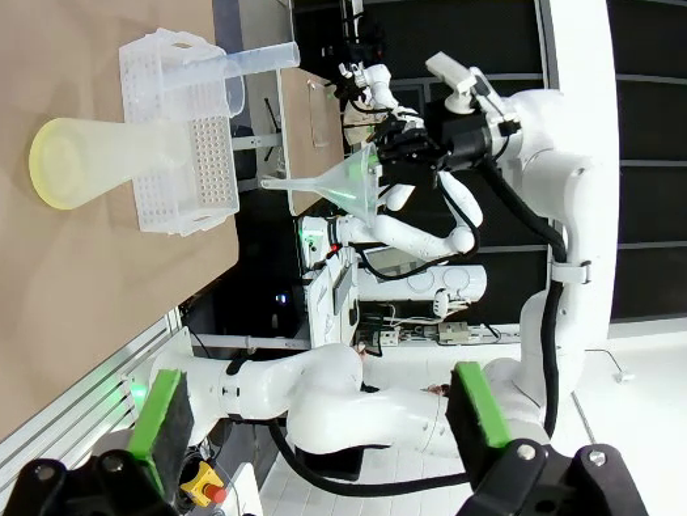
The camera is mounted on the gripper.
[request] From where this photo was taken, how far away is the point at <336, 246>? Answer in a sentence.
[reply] The point at <336, 246> appears at a camera distance of 2.022 m.
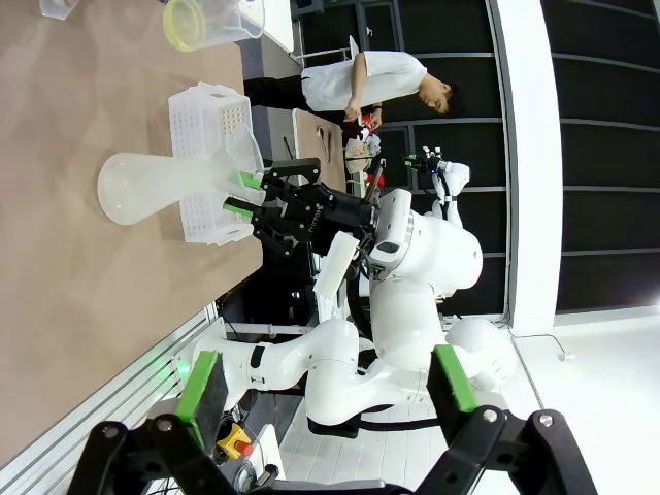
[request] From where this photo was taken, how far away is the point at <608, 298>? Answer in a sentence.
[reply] The point at <608, 298> appears at a camera distance of 4.363 m.
